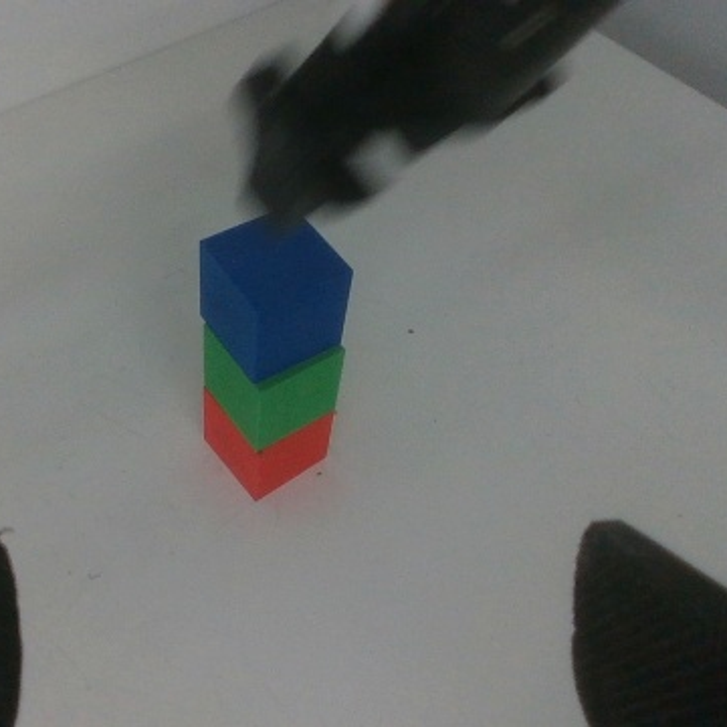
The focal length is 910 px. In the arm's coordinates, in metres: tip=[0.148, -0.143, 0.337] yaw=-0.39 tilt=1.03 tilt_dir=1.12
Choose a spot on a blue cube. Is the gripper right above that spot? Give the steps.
Blue cube: pixel (275, 273)
Where the gripper would land: below the image
Offset right in the image ≈ 0.019 m
Offset up in the image ≈ 0.230 m
Image right, in the arm's axes = (cos(yaw), sin(yaw)) = (cos(-0.39), sin(-0.39)) = (0.925, -0.380)
Image up, in the arm's axes = (-sin(yaw), cos(yaw)) = (0.380, 0.925)
Move = offset right × image right + offset up × image up = 0.019 × (0.925, -0.380) + 0.230 × (0.380, 0.925) = (0.105, 0.206) m
Goal = tip + move = (0.148, -0.143) + (0.105, 0.206) = (0.253, 0.063) m
Length of the move = √(0.105² + 0.206²) = 0.231 m
Lined up (within 0.02 m)? 0.231 ≥ 0.02, so no
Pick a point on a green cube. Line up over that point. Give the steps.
Green cube: pixel (271, 406)
Where the gripper would land: below the image
Offset right in the image ≈ 0.022 m
Offset up in the image ≈ 0.204 m
Image right, in the arm's axes = (cos(yaw), sin(yaw)) = (cos(-0.39), sin(-0.39)) = (0.925, -0.380)
Image up, in the arm's axes = (-sin(yaw), cos(yaw)) = (0.380, 0.925)
Move = offset right × image right + offset up × image up = 0.022 × (0.925, -0.380) + 0.204 × (0.380, 0.925) = (0.098, 0.180) m
Goal = tip + move = (0.148, -0.143) + (0.098, 0.180) = (0.246, 0.037) m
Length of the move = √(0.098² + 0.180²) = 0.205 m
Already lined up (within 0.02 m)? 0.205 ≥ 0.02, so no
